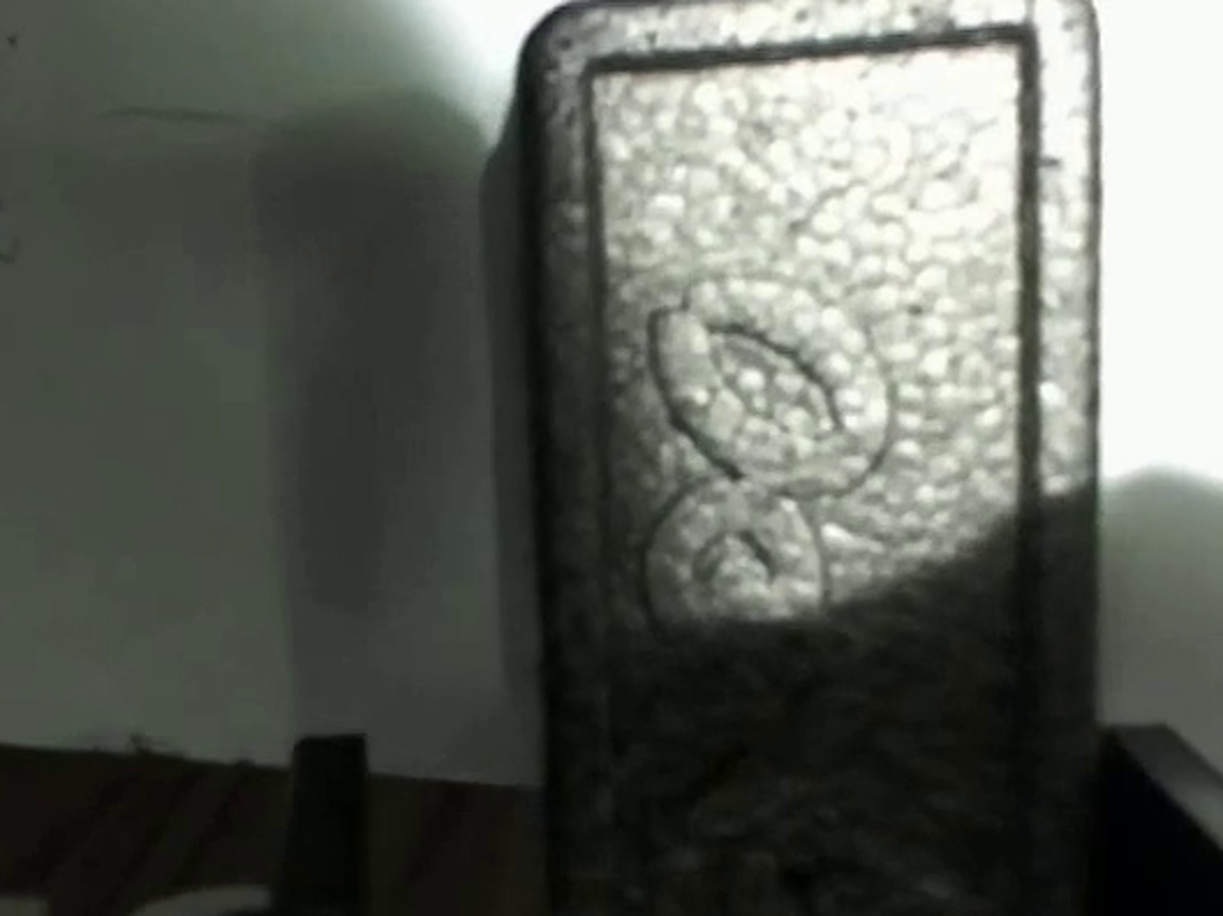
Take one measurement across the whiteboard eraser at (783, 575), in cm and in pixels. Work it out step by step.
Actual span: about 5.1 cm
Endpoints: (532, 575), (1097, 575)
Span in pixels = 1097 - 532 = 565 px
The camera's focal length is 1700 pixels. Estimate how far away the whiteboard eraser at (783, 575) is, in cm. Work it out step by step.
Depth = focal length * actual span / span in pixels = 1700 * 5.1 / 565 = 15.3 cm
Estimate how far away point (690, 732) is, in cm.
15.6
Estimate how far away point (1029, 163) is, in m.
0.148
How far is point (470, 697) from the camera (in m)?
0.189
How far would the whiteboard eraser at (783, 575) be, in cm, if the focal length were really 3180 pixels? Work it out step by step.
Depth = focal length * actual span / span in pixels = 3180 * 5.1 / 565 = 28.7 cm
